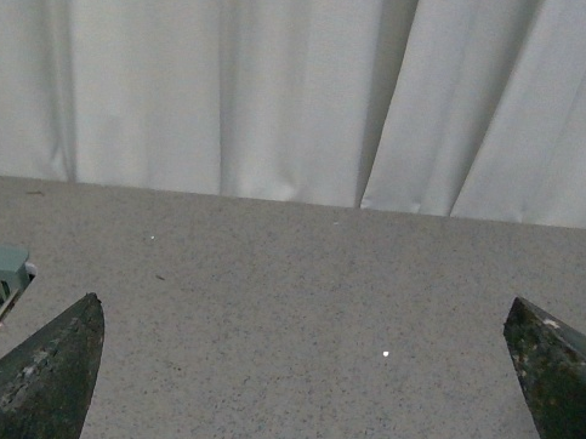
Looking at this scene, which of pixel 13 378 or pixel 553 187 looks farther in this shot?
pixel 553 187

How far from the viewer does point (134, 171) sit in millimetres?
668

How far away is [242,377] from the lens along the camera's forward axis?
16.64 inches

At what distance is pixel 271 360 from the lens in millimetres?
442

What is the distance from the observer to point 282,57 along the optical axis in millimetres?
578

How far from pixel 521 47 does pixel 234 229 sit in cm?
39.5

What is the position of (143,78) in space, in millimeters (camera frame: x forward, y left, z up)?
(591, 186, 176)

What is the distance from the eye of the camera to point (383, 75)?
58.9 centimetres

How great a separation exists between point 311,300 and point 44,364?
0.452 metres

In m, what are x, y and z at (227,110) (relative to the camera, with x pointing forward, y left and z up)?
(0.621, 0.085, 0.140)

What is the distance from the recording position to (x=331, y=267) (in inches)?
22.33

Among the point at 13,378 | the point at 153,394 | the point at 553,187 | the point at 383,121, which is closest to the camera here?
the point at 13,378

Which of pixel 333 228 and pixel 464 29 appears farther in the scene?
pixel 333 228

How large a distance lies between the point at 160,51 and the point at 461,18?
341mm

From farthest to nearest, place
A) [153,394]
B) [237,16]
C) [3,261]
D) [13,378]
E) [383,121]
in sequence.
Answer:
[383,121], [237,16], [3,261], [153,394], [13,378]

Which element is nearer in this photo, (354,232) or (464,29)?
(464,29)

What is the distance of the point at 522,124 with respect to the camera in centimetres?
59.8

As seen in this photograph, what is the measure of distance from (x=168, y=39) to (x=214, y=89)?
7.9 centimetres

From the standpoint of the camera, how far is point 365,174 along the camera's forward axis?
0.659 m

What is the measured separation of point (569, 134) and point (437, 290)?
0.882 feet

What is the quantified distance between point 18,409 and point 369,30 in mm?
549

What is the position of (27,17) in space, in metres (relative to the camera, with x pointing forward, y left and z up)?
(0.556, 0.318, 0.243)

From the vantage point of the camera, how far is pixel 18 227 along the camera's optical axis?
57.0 centimetres
